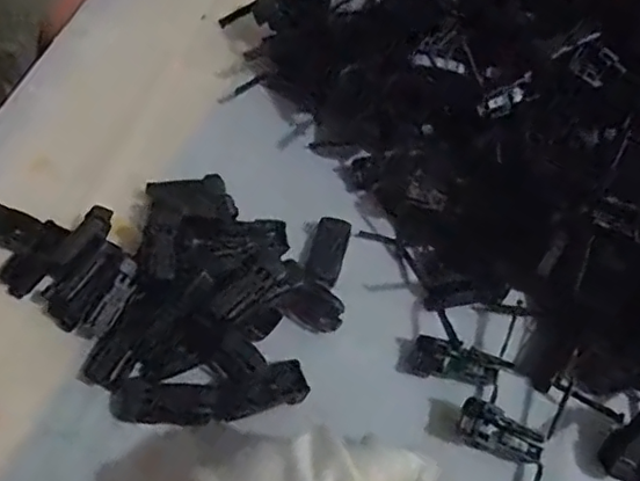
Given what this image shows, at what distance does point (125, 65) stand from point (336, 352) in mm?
283

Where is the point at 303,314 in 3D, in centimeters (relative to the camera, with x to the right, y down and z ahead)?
(-1.0, 4.3, 37.3)

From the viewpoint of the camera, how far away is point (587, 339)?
36.7cm

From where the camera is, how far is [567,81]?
38.2 cm

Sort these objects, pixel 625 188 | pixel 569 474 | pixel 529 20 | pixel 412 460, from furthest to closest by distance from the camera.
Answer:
pixel 529 20 > pixel 625 188 > pixel 569 474 > pixel 412 460

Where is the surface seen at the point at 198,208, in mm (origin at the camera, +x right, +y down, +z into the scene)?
(-72, -19, 390)

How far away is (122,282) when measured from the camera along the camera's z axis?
0.36 metres

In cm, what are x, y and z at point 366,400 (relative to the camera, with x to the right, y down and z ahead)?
(2.6, 8.8, 35.5)

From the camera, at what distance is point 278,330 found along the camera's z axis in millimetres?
369

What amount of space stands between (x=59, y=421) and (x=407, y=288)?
0.682ft

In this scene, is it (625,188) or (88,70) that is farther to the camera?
(88,70)

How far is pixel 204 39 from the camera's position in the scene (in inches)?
20.61

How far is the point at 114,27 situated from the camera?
51.7 cm

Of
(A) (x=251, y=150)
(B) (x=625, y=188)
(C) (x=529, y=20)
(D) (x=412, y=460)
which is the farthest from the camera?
(A) (x=251, y=150)

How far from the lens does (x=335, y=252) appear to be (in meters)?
0.40

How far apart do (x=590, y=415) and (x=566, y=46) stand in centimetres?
21.0

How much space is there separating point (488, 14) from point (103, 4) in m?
0.30

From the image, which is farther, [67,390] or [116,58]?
[116,58]

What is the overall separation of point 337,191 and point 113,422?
0.20m

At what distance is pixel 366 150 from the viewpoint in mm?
436

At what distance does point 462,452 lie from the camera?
0.34m

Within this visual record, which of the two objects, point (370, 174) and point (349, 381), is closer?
point (349, 381)

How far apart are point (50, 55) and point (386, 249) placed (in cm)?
29.3
